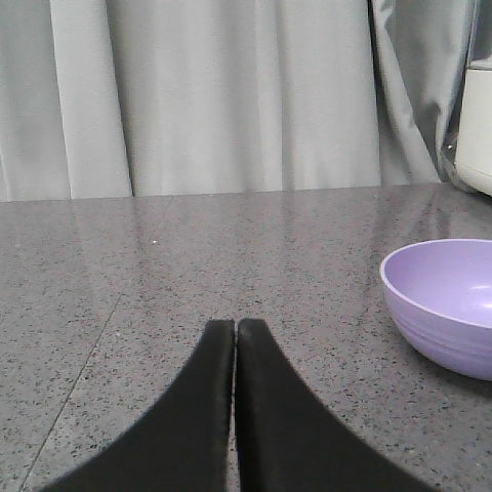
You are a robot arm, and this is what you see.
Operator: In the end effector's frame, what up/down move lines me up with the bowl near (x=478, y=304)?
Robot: 112 mm down
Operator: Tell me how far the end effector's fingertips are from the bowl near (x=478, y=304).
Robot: approximately 304 mm
